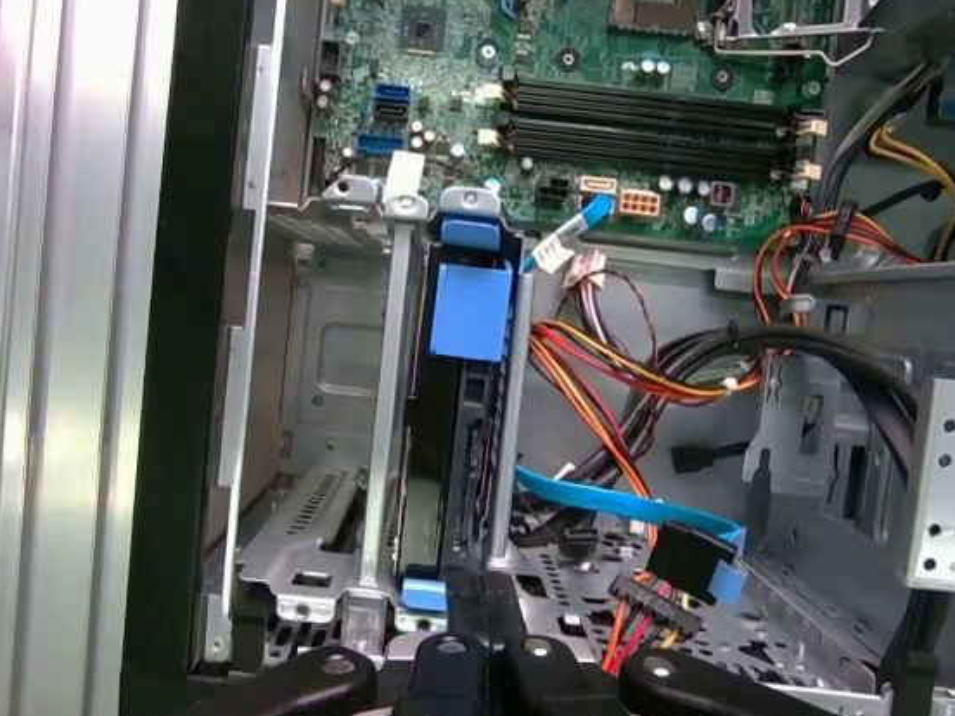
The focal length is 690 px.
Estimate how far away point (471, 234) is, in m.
0.192
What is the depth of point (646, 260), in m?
0.350
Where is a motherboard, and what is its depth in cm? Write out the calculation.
Pixel: (526, 49)
Edges: (322, 42), (825, 84)
Apparent size = √((825 - 322)² + (84 - 42)²) = 505 px
True size ≈ 24.6 cm
Depth = focal length × true size / apparent size = 690 × 24.6 / 505 = 33.6 cm
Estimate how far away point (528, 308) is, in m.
0.210
